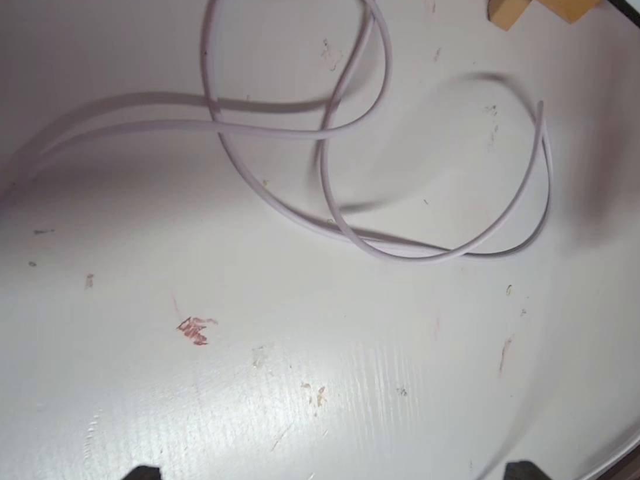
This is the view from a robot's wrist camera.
**How far is the spot at (463, 228) away from the small red scribble at (194, 332), in centimeters? Round it. Say it as you would aloud.**
eighteen centimetres

**Distance of the small red scribble at (194, 332) from camera < 40 centimetres? Write 1 for yes and 0 for no.**
1

**Between the spot at (195, 59) and the spot at (483, 258), which is at greater depth?**
the spot at (483, 258)

**Between the spot at (105, 172) and the spot at (319, 123), which is nearer the lens?**
the spot at (105, 172)

**Given the spot at (163, 288) and the spot at (463, 228), return the one farther from the camera.**
the spot at (463, 228)

